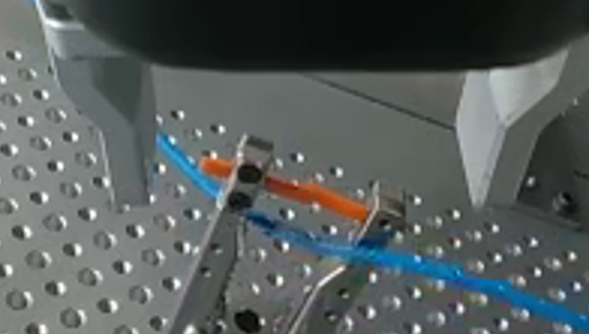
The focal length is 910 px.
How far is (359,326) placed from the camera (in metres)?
0.368

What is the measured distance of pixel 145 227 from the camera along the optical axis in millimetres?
365

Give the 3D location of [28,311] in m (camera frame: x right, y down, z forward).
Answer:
(-0.093, 0.051, 0.318)

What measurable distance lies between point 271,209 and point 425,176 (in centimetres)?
9.4

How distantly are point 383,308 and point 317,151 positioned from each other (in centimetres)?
9.1

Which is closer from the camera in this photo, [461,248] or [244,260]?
[244,260]

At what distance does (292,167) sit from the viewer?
424 millimetres

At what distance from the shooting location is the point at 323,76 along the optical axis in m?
0.484

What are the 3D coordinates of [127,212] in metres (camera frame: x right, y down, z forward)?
(-0.067, 0.018, 0.367)

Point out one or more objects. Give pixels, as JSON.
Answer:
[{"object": "orange-tabbed fork clip", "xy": [259, 305]}]

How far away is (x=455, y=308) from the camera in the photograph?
395mm

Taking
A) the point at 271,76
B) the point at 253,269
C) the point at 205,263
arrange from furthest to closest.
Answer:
the point at 271,76, the point at 253,269, the point at 205,263

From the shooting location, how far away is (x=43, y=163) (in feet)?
1.214

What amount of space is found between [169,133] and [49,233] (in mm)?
85

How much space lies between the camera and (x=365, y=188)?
432 millimetres

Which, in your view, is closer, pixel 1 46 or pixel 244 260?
pixel 244 260

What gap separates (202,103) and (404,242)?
115 millimetres

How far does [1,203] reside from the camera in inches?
13.69
